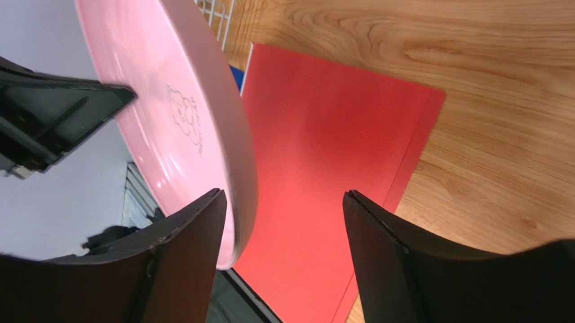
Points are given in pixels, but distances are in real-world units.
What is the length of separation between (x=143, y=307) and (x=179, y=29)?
0.09m

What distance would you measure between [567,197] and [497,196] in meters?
0.04

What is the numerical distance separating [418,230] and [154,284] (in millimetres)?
77

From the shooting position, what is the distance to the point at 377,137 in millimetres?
280

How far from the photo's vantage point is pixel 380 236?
91mm

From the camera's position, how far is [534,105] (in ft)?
0.66

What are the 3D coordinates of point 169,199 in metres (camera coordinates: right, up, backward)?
(-0.108, -0.037, -0.273)

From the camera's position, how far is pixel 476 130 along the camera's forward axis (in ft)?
0.74

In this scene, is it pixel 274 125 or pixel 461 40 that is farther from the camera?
pixel 274 125

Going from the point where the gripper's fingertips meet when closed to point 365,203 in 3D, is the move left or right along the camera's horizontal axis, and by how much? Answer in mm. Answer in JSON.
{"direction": "right", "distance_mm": 34}

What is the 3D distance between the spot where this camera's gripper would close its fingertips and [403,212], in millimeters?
165

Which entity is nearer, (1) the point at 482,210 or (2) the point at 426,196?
(1) the point at 482,210

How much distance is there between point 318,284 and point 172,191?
19.8 centimetres

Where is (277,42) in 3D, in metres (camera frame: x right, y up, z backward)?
(-0.008, 0.152, -0.373)

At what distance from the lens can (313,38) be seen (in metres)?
0.33

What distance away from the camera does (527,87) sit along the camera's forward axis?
20.4 cm

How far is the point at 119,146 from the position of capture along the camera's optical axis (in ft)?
2.44

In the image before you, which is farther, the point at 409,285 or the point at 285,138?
the point at 285,138

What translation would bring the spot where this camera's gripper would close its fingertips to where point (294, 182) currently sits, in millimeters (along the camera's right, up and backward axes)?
(13, -10, -201)

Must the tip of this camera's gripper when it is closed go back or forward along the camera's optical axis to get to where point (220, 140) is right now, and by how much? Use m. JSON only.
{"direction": "back", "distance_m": 0.033}

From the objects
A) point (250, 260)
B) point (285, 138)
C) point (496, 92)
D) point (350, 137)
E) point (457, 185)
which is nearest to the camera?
point (496, 92)

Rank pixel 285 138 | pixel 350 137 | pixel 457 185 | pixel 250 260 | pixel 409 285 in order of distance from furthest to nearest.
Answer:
pixel 250 260 > pixel 285 138 > pixel 350 137 > pixel 457 185 > pixel 409 285

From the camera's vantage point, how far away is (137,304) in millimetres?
65

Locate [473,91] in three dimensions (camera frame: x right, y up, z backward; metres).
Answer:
(0.149, 0.054, -0.226)

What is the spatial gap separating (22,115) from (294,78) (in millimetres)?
253

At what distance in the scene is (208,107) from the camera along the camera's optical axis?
0.11 meters

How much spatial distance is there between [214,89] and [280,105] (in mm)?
248
